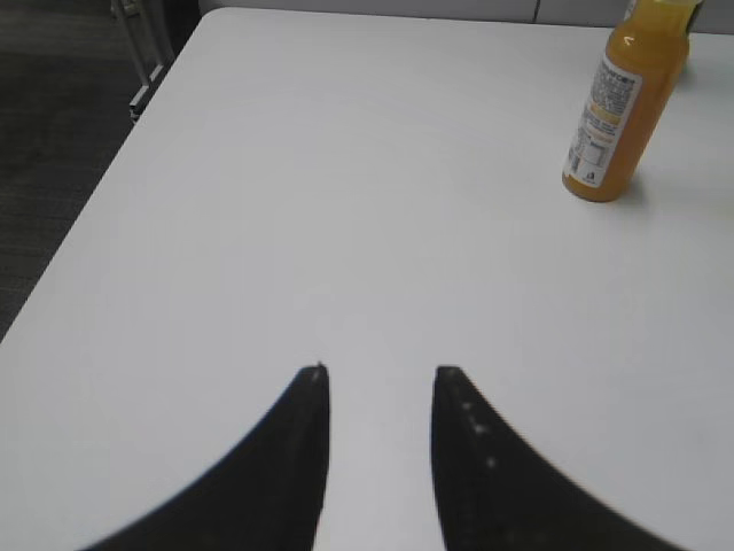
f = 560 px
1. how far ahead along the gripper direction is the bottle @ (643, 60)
approx. 30.1 cm
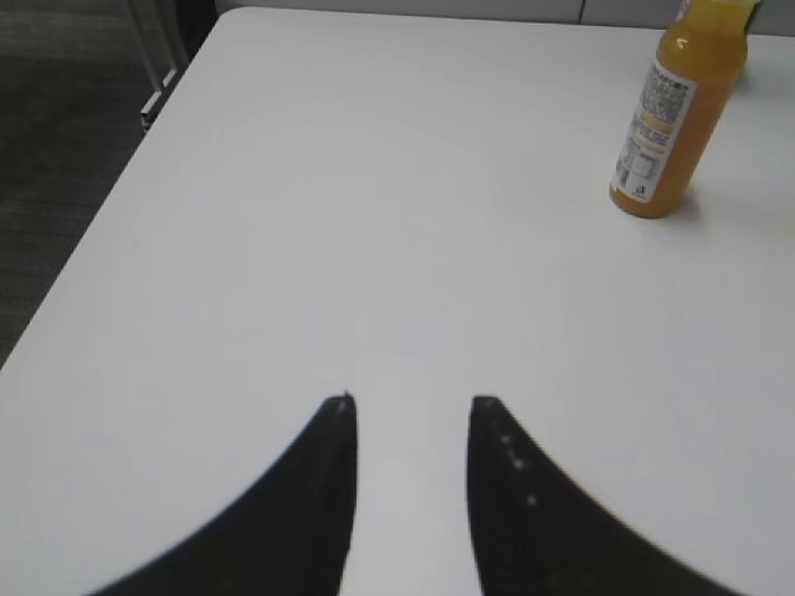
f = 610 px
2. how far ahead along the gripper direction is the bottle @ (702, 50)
approx. 29.8 cm
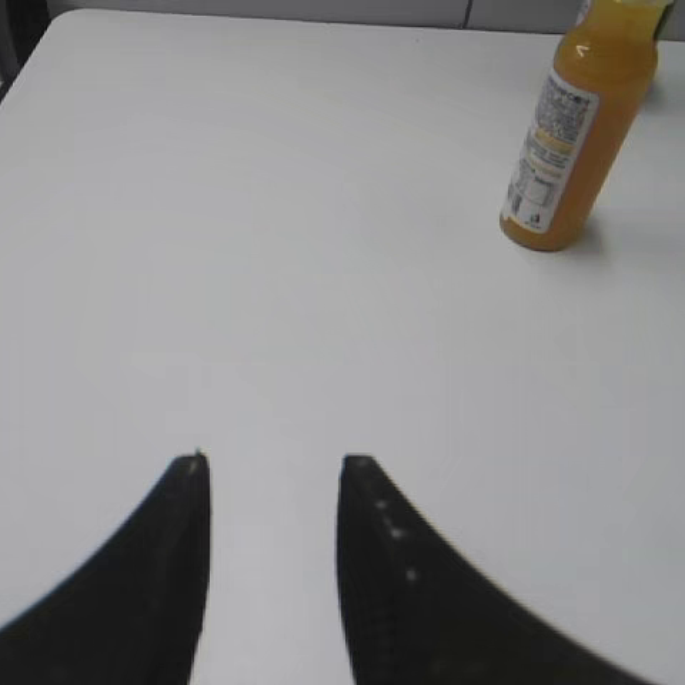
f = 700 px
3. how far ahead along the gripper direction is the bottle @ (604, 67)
approx. 29.9 cm
